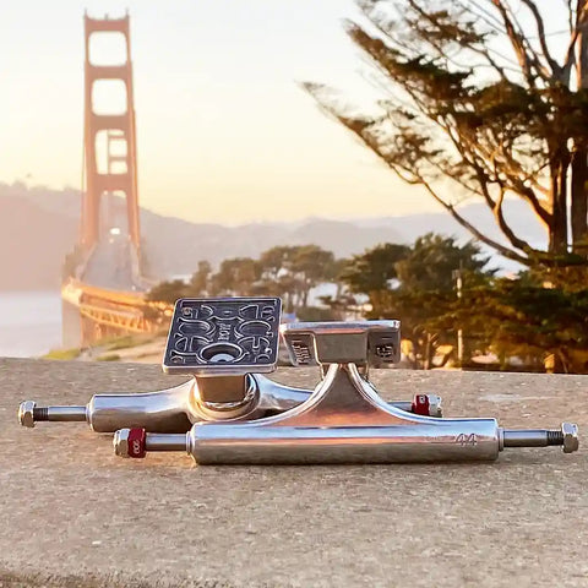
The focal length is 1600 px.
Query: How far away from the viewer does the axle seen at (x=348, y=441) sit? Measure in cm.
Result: 72.4
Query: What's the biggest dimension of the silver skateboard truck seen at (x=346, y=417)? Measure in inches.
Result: 8.1
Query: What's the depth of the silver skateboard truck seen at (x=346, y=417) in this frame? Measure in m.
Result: 0.726
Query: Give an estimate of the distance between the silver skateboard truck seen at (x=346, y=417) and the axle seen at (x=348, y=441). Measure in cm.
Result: 1.1
